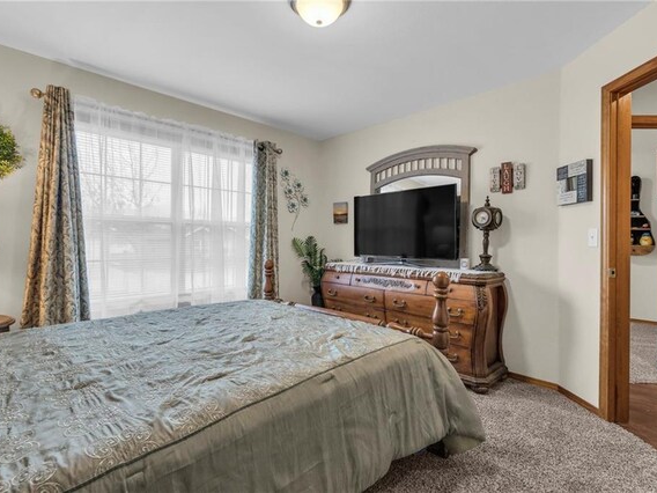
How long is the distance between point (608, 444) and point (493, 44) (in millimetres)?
2663

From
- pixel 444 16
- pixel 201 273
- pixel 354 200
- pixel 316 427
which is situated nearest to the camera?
pixel 316 427

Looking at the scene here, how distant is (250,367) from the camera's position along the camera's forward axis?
1251 millimetres

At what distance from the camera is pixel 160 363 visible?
4.26 feet

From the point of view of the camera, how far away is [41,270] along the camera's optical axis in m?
2.34

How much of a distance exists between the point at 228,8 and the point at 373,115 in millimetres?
2052

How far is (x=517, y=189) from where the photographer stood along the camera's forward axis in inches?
117

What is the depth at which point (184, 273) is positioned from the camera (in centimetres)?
320

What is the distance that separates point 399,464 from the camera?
1761 millimetres

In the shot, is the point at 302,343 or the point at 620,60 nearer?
the point at 302,343

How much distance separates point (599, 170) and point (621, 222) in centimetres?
39

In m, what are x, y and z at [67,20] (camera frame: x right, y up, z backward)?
(-1.66, 1.44, -2.05)

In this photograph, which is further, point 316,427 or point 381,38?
point 381,38

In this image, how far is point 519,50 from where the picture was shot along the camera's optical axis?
2.47 metres

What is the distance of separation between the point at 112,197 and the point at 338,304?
2417 millimetres

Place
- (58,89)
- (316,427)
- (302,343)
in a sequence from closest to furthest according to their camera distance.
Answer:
(316,427)
(302,343)
(58,89)

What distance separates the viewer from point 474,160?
10.6 ft

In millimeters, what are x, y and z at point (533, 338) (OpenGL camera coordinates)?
(1753, -787, -2897)

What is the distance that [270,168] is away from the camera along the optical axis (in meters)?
3.84

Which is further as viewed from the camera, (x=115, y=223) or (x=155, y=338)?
(x=115, y=223)

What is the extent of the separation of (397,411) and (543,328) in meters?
2.07

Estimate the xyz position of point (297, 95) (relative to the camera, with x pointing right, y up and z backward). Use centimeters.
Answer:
(-30, 144, -316)

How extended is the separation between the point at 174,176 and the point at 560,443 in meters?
3.58
